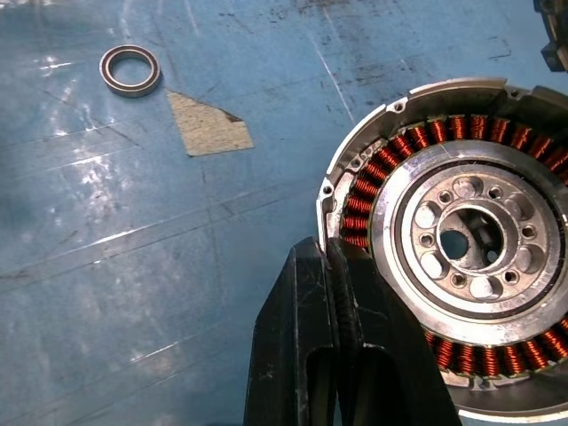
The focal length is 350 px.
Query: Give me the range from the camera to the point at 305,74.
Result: 0.151 m
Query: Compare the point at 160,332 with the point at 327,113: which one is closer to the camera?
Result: The point at 160,332
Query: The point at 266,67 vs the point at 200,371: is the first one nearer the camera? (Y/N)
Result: N
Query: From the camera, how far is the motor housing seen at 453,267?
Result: 0.106 m
